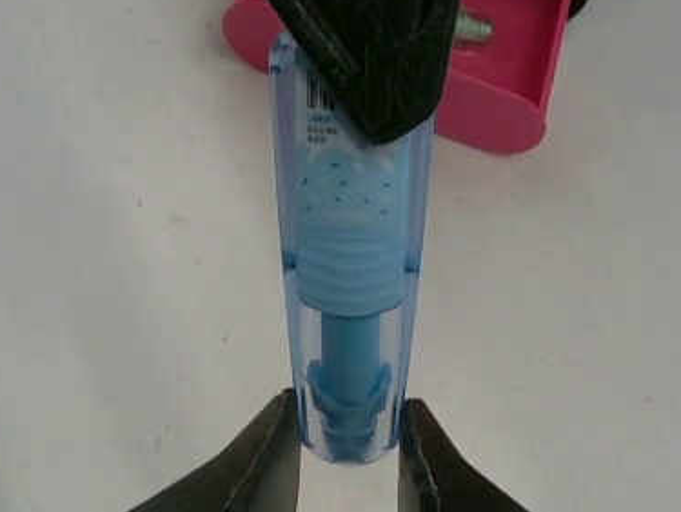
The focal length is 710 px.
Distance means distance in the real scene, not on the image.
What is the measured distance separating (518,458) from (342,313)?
231 mm

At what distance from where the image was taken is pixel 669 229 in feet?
1.350

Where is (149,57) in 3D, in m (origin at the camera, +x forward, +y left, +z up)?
(0.401, 0.102, 0.106)

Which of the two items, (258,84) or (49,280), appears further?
(258,84)

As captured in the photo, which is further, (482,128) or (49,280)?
(482,128)

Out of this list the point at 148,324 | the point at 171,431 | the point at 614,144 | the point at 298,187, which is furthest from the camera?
the point at 614,144

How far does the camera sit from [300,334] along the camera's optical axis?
0.451 ft

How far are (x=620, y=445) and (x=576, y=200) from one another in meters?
0.143

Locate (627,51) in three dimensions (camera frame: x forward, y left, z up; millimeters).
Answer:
(476, -190, 135)

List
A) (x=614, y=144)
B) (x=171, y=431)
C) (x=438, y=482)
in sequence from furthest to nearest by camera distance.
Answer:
(x=614, y=144) → (x=171, y=431) → (x=438, y=482)

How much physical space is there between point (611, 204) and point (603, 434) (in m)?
0.141

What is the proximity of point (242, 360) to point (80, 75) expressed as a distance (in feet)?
0.582

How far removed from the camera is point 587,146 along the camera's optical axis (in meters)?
0.430

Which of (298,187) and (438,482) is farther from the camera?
(298,187)

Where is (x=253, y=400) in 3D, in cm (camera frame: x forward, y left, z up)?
(32.0, 3.9, -6.6)

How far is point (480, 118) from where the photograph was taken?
0.389m

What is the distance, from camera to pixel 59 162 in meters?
0.361

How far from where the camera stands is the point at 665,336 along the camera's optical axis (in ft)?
1.233

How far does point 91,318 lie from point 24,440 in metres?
0.060

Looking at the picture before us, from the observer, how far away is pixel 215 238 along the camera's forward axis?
1.168 ft

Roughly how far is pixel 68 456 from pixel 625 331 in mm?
282

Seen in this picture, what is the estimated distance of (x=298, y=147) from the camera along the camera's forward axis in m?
0.123

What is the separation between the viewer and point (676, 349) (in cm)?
37.3
